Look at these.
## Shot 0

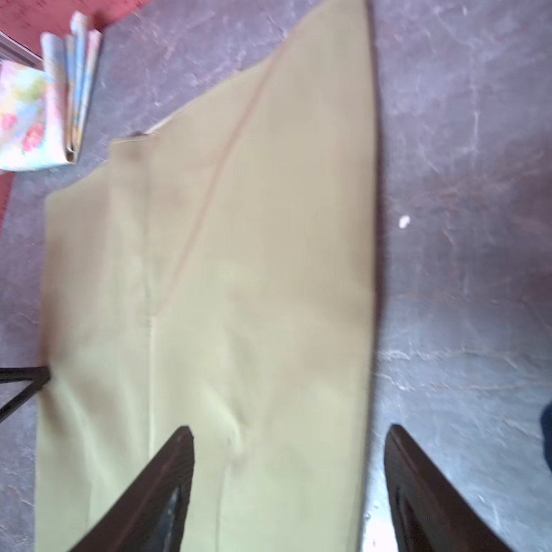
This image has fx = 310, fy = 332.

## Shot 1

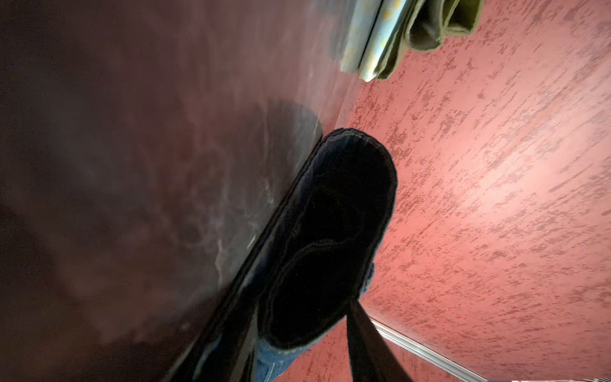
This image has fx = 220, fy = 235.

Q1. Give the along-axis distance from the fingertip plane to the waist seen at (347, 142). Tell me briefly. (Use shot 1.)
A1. The waist seen at (347, 142): 7.9cm.

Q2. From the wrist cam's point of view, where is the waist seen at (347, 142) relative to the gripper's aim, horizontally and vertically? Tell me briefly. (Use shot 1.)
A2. 3.1cm to the right and 5.0cm up.

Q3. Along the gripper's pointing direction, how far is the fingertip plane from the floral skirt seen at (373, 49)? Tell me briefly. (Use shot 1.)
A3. The floral skirt seen at (373, 49): 13.8cm.

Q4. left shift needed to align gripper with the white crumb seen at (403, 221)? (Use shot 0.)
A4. no

